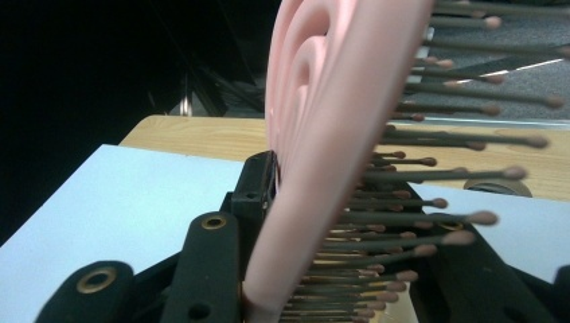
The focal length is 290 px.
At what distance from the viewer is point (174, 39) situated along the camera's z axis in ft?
4.069

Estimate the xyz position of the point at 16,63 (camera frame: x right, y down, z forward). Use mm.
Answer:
(-765, -277, 831)

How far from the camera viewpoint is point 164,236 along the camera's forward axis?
314 mm

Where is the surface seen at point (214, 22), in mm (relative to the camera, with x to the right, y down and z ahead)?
(-303, -600, 1259)

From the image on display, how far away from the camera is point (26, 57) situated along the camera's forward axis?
84.7cm

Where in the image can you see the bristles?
[430,202]

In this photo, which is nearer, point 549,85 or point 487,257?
point 487,257

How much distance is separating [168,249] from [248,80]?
1277 millimetres

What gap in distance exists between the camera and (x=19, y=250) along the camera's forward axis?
14.67 inches

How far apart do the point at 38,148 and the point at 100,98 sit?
0.860 feet

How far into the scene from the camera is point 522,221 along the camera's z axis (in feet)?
0.708

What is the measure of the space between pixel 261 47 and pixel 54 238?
1.164 meters

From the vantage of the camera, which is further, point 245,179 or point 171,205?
point 171,205

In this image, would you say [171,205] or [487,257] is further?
[171,205]

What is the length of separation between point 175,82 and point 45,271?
3.849 feet

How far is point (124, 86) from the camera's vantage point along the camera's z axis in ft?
3.744

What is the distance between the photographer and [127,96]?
3.799ft

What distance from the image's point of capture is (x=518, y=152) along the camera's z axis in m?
0.275
